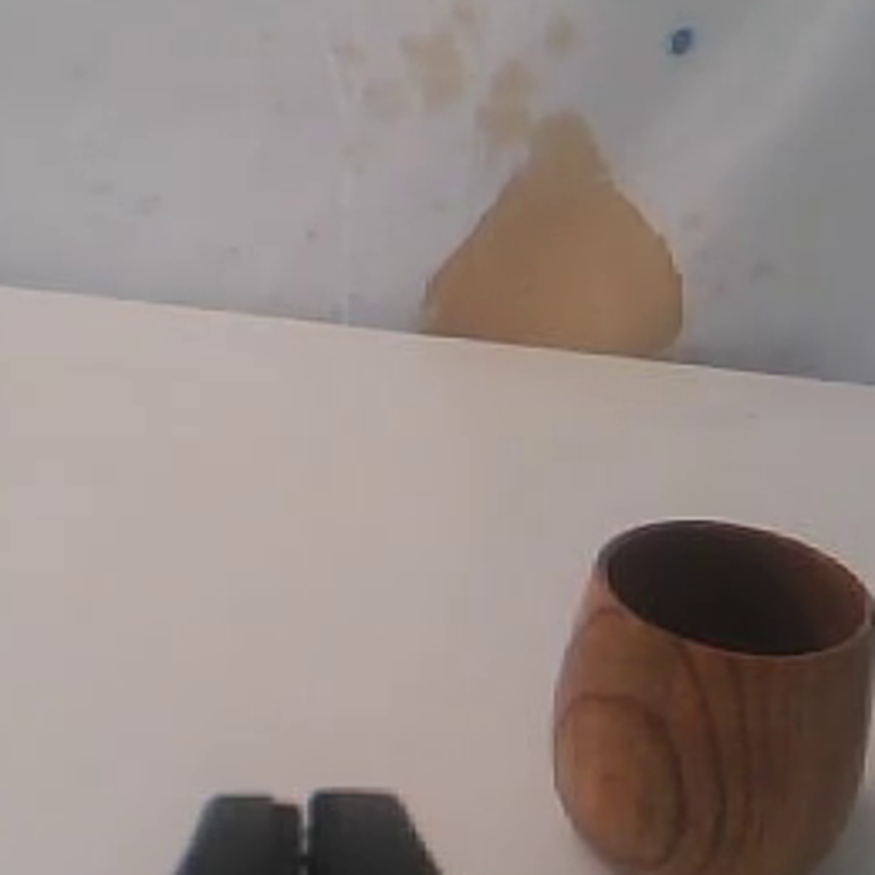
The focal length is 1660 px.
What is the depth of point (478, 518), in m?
0.490
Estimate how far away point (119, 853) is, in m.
0.346
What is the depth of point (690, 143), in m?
0.578
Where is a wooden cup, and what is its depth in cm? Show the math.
Location: (711, 717)
Edge pixels: (560, 695), (865, 733)
Apparent size = √((865 − 560)² + (733 − 695)²) = 307 px
Actual size ≈ 5.7 cm
Distance = focal length × actual size / apparent size = 1660 × 5.7 / 307 = 30.8 cm
